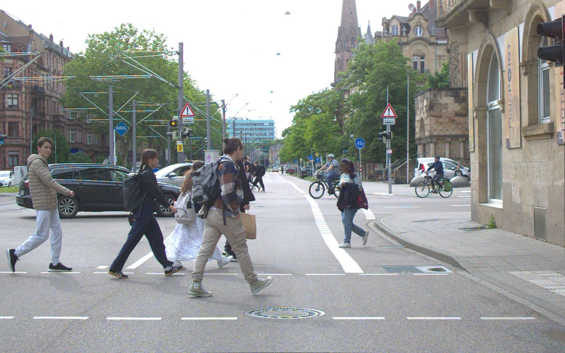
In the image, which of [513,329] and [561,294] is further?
[561,294]

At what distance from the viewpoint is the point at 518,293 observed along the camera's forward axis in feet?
38.3

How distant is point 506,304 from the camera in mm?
10561

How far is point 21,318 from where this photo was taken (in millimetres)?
9495

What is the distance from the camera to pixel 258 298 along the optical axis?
11.0 meters

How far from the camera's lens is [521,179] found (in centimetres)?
1898

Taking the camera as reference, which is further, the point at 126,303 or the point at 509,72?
the point at 509,72

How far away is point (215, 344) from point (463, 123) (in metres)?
66.5

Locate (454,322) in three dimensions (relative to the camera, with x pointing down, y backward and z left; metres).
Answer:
(1.38, -9.38, -1.62)

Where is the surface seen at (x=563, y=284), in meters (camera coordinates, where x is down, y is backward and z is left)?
(1.34, -12.20, -3.42)

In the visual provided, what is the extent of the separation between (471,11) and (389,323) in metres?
13.2

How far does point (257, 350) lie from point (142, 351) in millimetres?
904

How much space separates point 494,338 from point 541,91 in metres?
10.1

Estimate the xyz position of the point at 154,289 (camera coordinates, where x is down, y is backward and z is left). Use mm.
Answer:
(1356, -11759, 1478)

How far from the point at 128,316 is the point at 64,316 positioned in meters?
0.60

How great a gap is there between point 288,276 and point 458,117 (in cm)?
6117

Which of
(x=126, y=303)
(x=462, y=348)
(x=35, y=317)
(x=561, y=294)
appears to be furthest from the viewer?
(x=561, y=294)

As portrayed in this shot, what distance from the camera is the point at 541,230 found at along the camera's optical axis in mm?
17617

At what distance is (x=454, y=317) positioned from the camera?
9.64 meters

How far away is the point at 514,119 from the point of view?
19561 millimetres

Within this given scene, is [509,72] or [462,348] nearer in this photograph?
[462,348]

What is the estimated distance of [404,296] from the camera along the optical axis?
11200 mm

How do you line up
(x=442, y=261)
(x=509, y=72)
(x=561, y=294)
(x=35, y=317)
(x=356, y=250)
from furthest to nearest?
1. (x=509, y=72)
2. (x=356, y=250)
3. (x=442, y=261)
4. (x=561, y=294)
5. (x=35, y=317)
